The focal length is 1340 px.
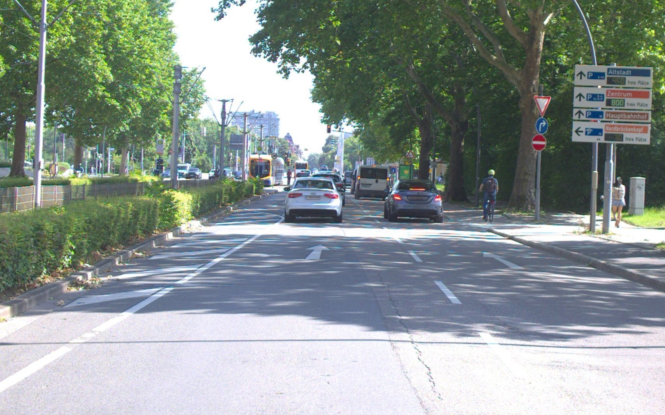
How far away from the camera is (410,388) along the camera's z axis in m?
10.1

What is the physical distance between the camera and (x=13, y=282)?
14944mm

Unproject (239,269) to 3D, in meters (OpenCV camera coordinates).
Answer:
(-1.56, 1.04, 22.57)

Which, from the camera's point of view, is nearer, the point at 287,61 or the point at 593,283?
the point at 593,283

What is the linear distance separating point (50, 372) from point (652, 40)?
34370mm

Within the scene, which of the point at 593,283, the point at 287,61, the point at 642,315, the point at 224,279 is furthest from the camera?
the point at 287,61

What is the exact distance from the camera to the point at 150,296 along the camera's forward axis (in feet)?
57.6

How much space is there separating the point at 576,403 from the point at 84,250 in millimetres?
10663

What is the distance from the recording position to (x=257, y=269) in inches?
892

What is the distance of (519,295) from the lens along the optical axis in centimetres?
1928

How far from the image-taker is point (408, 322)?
14779 mm

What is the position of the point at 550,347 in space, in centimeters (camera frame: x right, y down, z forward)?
(218, 139, 1343)

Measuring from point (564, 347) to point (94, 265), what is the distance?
9188mm

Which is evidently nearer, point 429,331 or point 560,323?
point 429,331

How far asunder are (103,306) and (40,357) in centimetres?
454

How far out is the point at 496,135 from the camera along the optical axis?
76787mm

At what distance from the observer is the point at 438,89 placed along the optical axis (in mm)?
75675

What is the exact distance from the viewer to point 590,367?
11933 millimetres

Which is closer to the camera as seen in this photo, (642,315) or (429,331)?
(429,331)

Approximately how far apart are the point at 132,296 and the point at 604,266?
11152mm

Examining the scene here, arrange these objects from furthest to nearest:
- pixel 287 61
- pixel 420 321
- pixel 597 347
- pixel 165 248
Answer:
pixel 287 61 > pixel 165 248 > pixel 420 321 > pixel 597 347

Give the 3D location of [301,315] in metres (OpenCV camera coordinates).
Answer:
(-0.35, 1.22, 15.27)

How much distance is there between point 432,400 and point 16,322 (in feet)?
19.0
